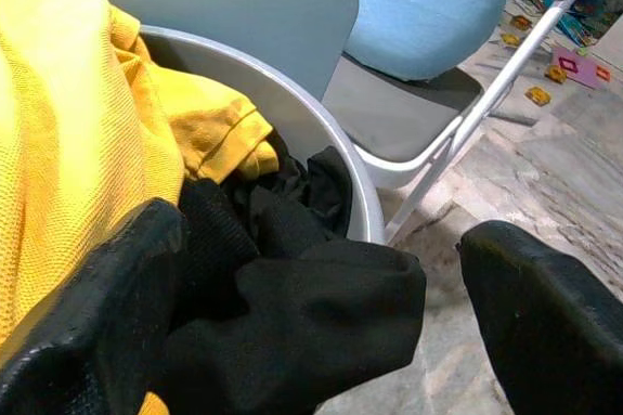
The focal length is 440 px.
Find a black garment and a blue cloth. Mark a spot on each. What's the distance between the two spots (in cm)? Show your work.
Black garment: at (331, 323), depth ≈ 15.7 cm
Blue cloth: at (427, 12), depth ≈ 64.7 cm
Gap in the image plane ≈ 39.9 cm
Depth gap = 64.7 - 15.7 = 49.0 cm
Distance = sqrt(gap in the image plane^2 + depth gap^2) = sqrt(39.9^2 + 49.0^2) = 63.2 cm
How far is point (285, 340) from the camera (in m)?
0.151
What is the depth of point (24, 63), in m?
0.160
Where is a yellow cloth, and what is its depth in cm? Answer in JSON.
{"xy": [66, 129], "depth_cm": 12.7}
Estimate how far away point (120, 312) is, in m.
0.068
